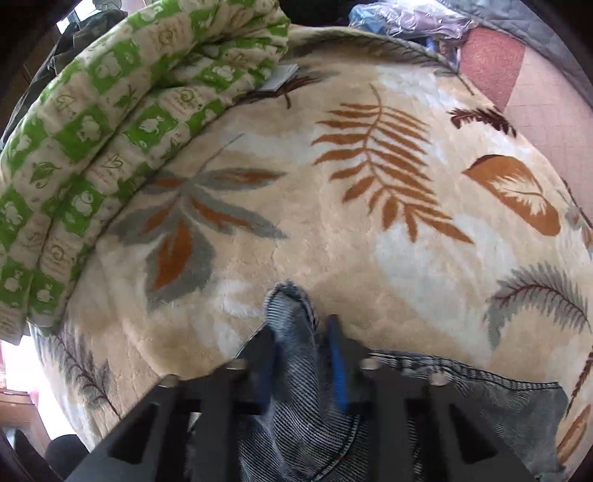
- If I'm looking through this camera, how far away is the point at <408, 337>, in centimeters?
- I'd say 12.4cm.
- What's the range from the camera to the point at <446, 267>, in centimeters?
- Roughly 13.7cm from the viewpoint.
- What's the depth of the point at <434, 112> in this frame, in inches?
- Around 7.7in.
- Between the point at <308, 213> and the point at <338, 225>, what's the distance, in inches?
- 0.9in or so.
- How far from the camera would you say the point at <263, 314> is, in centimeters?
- Estimated at 13.3cm.
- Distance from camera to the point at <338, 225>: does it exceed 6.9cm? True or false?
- true
